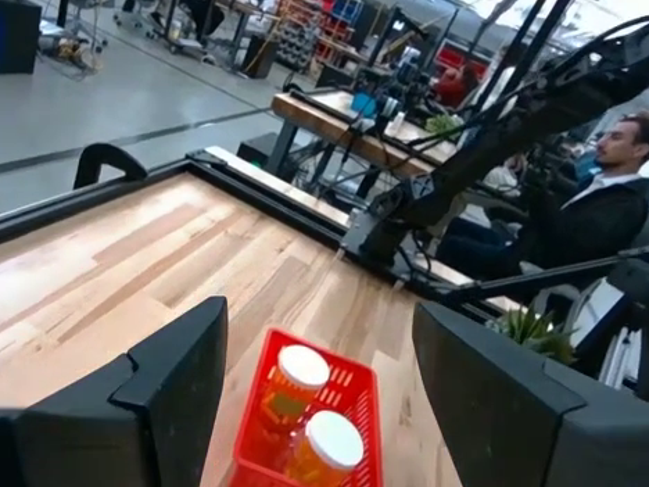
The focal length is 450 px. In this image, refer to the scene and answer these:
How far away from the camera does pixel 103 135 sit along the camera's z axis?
2.85 m

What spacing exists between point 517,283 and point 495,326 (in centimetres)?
11.7

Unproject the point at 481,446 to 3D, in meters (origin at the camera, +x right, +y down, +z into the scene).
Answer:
(0.027, 0.035, 0.080)

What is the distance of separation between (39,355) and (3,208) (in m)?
1.87

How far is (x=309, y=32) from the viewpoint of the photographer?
4356 millimetres

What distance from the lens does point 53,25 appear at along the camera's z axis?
12.018 ft

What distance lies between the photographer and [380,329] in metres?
0.62

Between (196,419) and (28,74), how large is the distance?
401.8 centimetres

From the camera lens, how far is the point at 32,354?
13.93 inches

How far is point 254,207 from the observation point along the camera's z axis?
0.79 metres

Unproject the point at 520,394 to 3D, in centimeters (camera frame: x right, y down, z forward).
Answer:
(2.9, 2.3, 7.0)

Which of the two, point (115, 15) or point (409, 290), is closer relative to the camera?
point (409, 290)

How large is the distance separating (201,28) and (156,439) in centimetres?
528.6

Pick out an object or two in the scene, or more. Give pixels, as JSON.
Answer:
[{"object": "seated person", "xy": [609, 186]}]

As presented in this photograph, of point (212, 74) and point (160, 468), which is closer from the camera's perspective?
point (160, 468)

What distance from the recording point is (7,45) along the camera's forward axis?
2.91m

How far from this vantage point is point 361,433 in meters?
0.39

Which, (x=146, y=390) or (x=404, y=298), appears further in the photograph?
(x=404, y=298)
